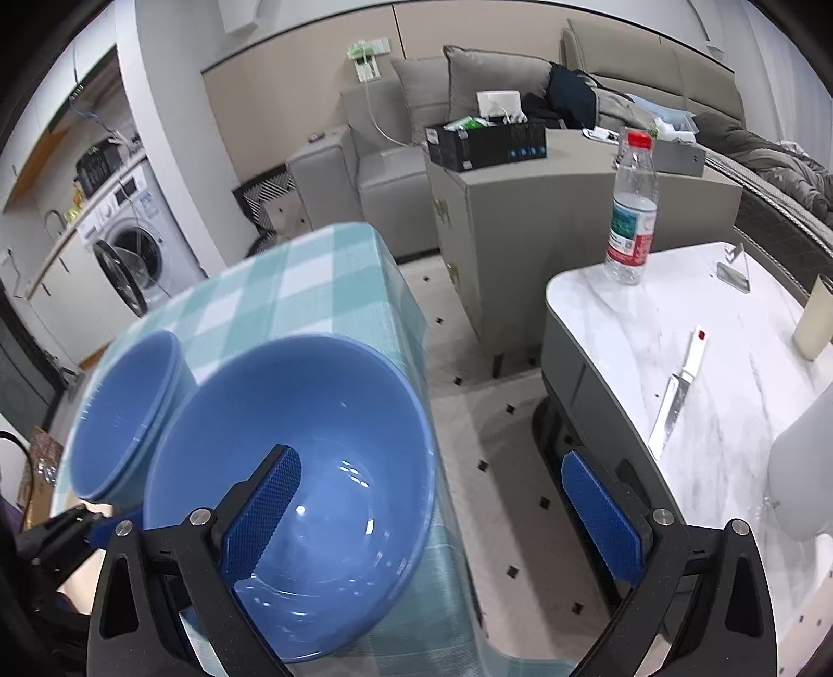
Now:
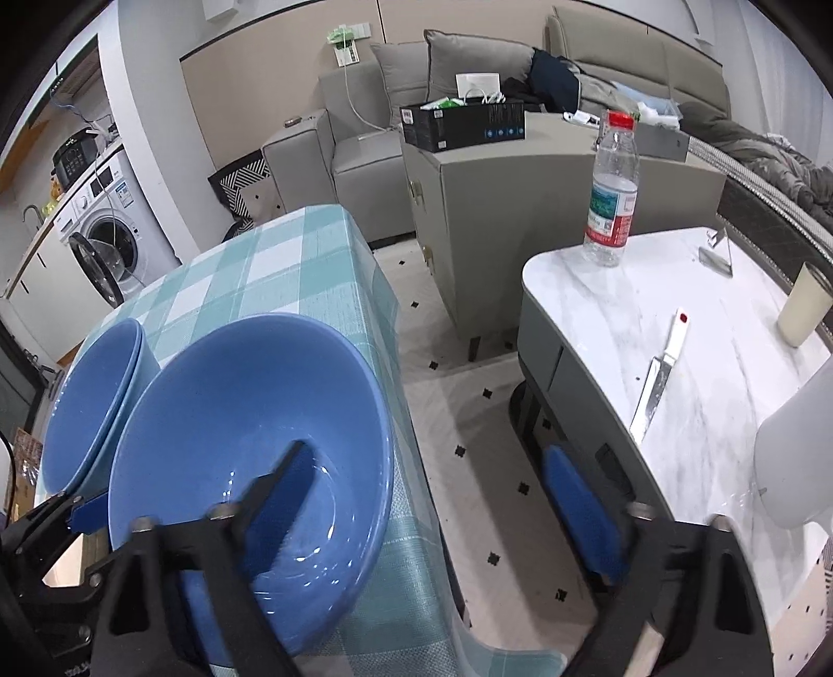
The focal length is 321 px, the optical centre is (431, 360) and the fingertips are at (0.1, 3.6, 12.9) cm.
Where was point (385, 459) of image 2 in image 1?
[429, 471]
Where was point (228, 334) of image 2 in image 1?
[266, 350]
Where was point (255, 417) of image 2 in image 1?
[291, 429]
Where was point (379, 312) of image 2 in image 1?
[408, 330]
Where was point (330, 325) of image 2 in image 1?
[366, 343]
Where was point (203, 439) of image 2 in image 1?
[241, 450]
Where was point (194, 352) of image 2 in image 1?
[233, 367]
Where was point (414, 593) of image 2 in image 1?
[443, 598]
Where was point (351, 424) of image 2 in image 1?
[389, 438]
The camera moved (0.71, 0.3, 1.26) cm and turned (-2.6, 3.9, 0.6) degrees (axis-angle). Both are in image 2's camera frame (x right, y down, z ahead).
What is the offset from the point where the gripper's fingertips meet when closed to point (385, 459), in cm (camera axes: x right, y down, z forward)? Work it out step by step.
In image 1: (429, 471)
Lens distortion: too large to triangulate
Depth ≈ 9.8 cm
Right of the camera = (x - centre x) * depth / focal length = (385 - 431) * 9.8 / 321 = -1.4 cm
Down from the camera = (y - centre y) * depth / focal length = (459 - 360) * 9.8 / 321 = 3.0 cm
From the fingertips = (right, down, depth) - fingertips = (-1.4, 3.0, 9.8) - (0.1, 3.6, 12.9) = (-1.5, -0.6, -3.1) cm
Would the fingertips close on that exact spot? maybe
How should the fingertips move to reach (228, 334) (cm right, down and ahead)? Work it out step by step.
In image 1: (266, 350)
Lens distortion: too large to triangulate
Depth ≈ 15.5 cm
Right of the camera ≈ -11.5 cm
Down from the camera ≈ -1.5 cm
From the fingertips = (right, down, depth) - fingertips = (-11.5, -1.5, 15.5) - (0.1, 3.6, 12.9) = (-11.6, -5.1, 2.6) cm
Would the fingertips close on that exact spot? no
